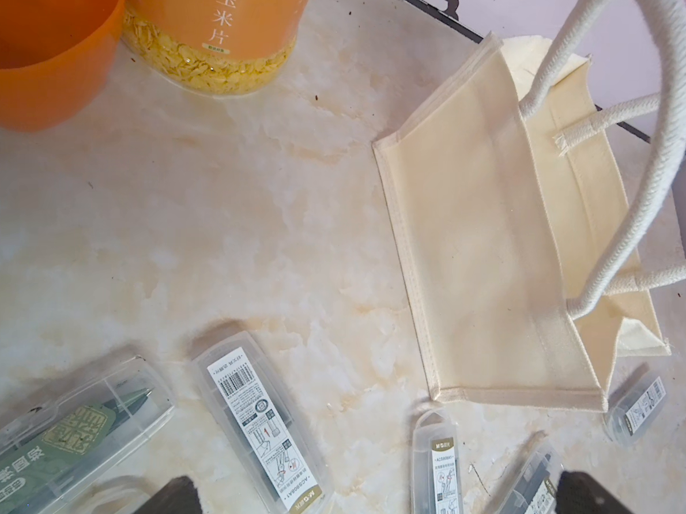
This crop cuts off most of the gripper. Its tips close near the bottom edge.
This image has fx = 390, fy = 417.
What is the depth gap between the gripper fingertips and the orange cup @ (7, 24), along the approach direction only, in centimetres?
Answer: About 22.4 centimetres.
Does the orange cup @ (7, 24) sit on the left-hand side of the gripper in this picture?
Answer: Yes.
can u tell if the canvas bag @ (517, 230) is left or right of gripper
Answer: Right.
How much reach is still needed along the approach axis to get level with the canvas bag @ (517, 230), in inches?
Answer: About 7.0 inches.
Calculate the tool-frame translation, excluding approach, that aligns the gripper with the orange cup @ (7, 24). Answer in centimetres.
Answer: 23.2 centimetres left, 11.5 centimetres up.
